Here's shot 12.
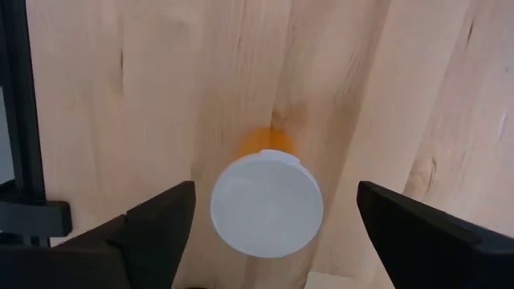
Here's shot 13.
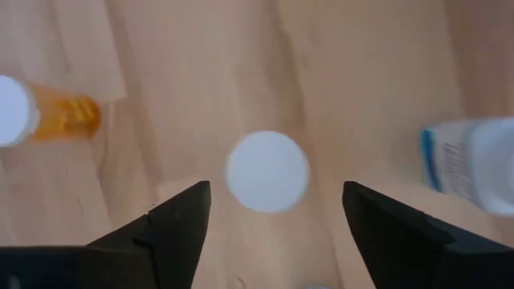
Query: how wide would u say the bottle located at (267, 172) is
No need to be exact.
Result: Looks like 4 cm.
